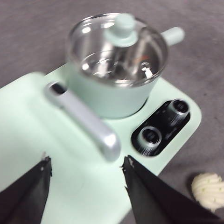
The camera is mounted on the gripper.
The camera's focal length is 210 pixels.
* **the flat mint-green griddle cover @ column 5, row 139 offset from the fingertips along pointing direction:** 15.1 cm
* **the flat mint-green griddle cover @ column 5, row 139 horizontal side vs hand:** left
